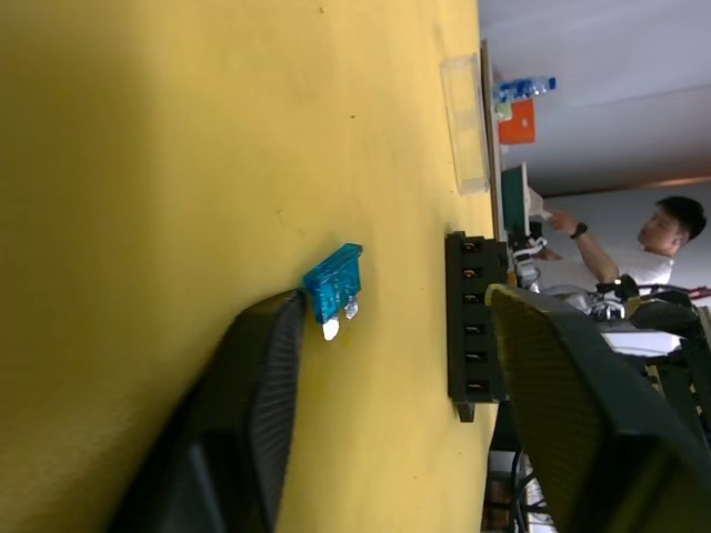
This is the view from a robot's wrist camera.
**What's the depth to the point at x=273, y=311?**
2.9 inches

**How big is the depth gap between the point at x=367, y=321 and the point at x=256, y=112?**
1.7 inches

**Which sits closer to the camera, the point at x=448, y=343 or the point at x=191, y=287, in this frame?**
the point at x=191, y=287

**Find the depth of the point at x=207, y=133.**
2.9 inches

**Give me the depth of the point at x=324, y=304.**
3.6 inches

**If I drew a straight line from the point at x=207, y=133 to the point at x=191, y=287, how long would it be?**
1.0 inches

